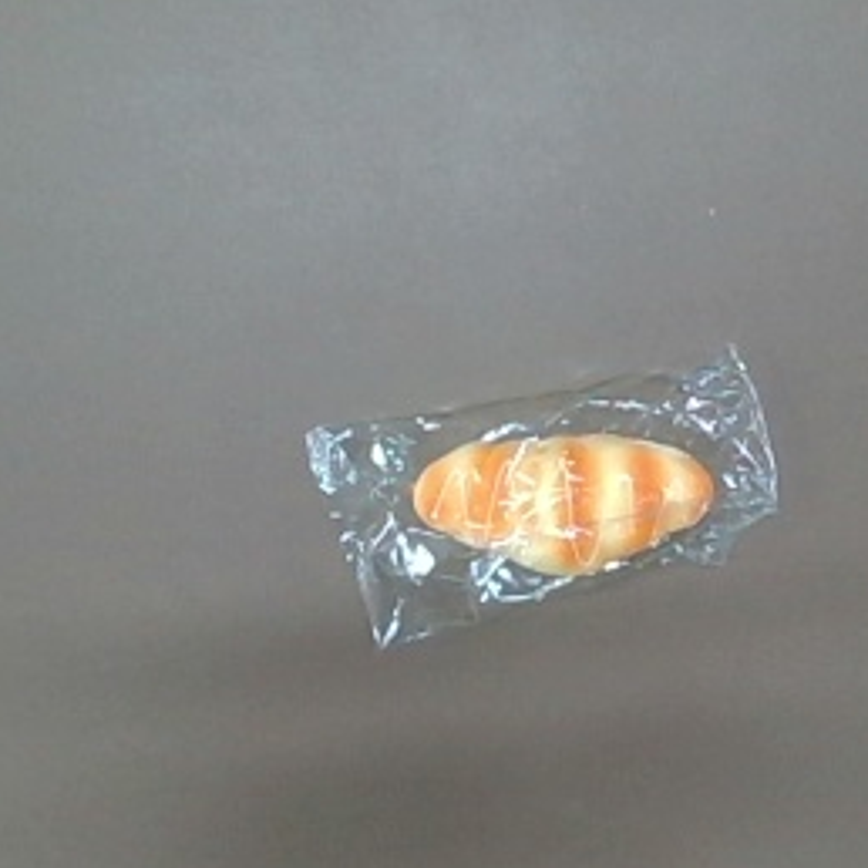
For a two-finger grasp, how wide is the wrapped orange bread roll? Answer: Something like 0.07 meters.
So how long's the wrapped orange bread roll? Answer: 0.14 meters or so.
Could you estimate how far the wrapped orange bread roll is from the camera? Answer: The camera is 0.59 meters from the wrapped orange bread roll.
